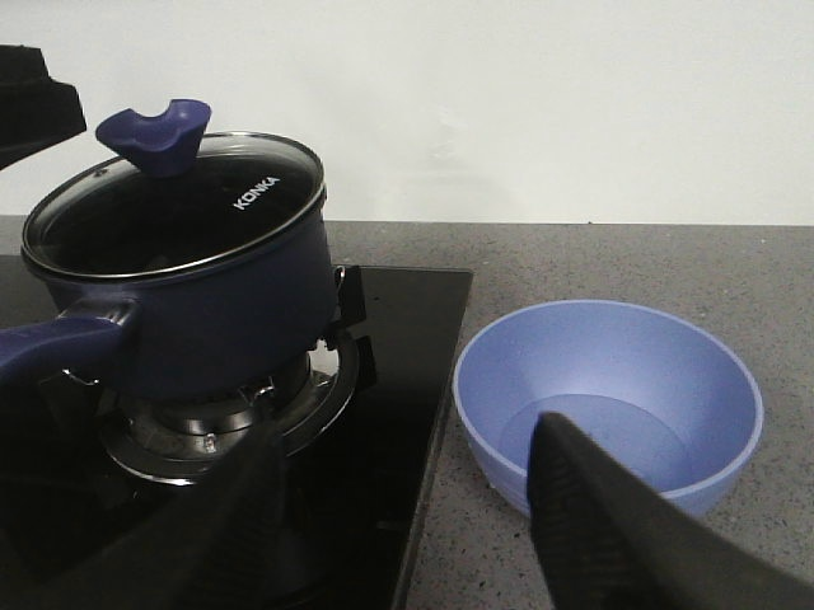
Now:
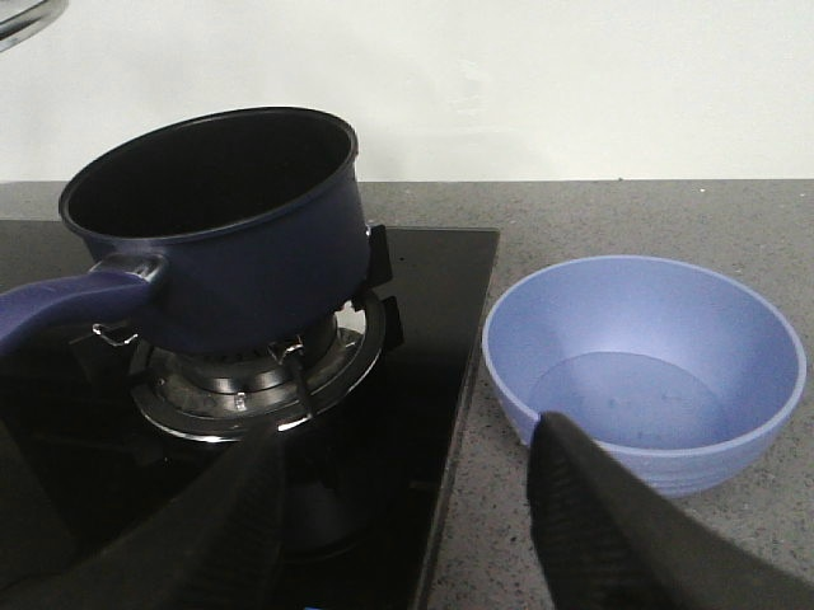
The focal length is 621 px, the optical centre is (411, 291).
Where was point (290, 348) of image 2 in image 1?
[261, 390]
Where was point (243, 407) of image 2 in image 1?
[212, 449]
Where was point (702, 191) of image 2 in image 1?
[668, 236]
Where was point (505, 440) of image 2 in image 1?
[475, 482]
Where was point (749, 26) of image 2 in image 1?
[710, 80]
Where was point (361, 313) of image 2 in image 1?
[335, 353]
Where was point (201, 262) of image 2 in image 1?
[173, 304]
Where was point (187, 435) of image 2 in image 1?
[154, 477]
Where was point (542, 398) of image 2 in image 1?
[511, 440]
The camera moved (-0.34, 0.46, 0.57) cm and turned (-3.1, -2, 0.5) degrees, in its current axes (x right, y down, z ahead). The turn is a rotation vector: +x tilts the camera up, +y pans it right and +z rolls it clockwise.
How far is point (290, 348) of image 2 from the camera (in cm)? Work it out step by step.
Same point in image 1: (261, 390)
Lens distortion: small
Corrected for the turn = (261, 390) rotated by (3.1, 2, -0.5) degrees = (285, 356)
Parallax in y = 356 - 348 = 8 px, too small to triangulate
Estimated depth: about 36.4 cm
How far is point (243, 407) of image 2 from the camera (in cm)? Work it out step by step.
Same point in image 1: (212, 449)
Lens distortion: small
Corrected for the turn = (212, 449) rotated by (3.1, 2, -0.5) degrees = (239, 414)
Parallax in y = 414 - 407 = 7 px, too small to triangulate
Estimated depth: about 39.0 cm
